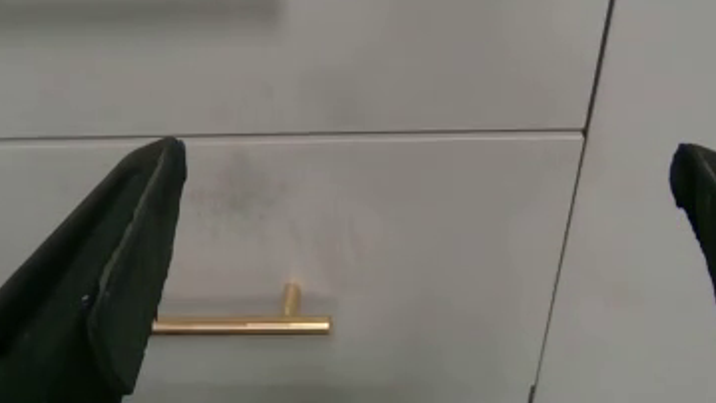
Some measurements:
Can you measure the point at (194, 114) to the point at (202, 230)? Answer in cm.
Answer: 6.9 centimetres
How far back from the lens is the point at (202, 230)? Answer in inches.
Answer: Looks like 12.4 inches.
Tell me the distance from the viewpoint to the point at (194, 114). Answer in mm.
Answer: I'd say 267 millimetres.
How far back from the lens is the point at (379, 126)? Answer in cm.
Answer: That's 27.1 centimetres.
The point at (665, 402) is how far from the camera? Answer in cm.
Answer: I'd say 45.4 centimetres.
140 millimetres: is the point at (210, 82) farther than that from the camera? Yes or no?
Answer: yes
